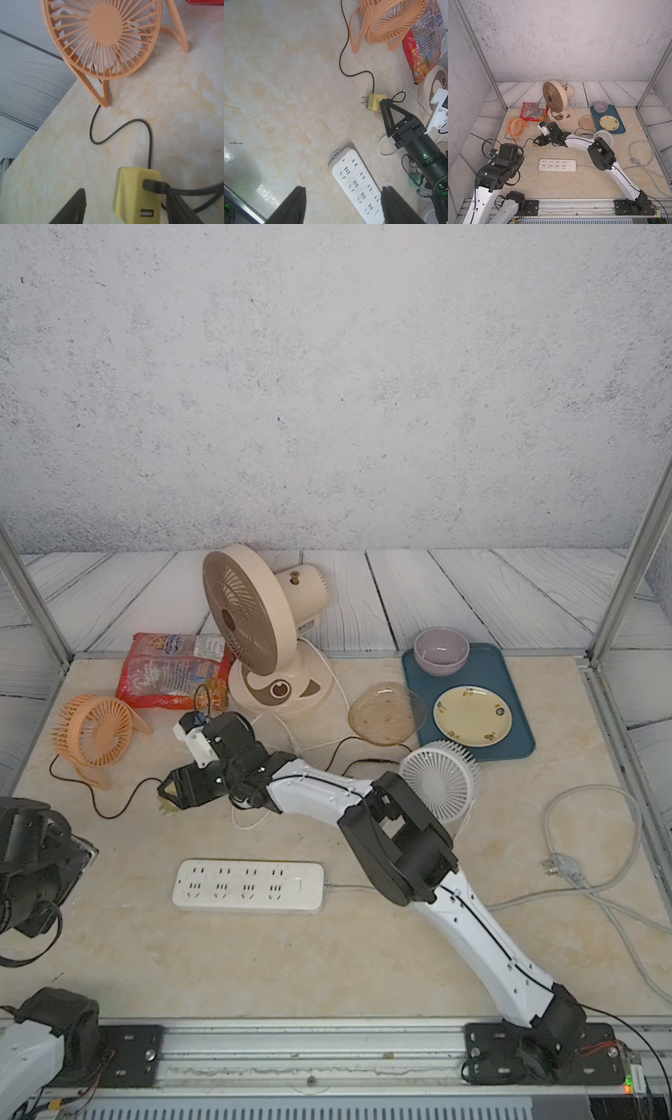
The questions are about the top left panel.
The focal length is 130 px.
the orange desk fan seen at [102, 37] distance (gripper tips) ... 14.1 cm
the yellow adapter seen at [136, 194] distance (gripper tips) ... 1.2 cm
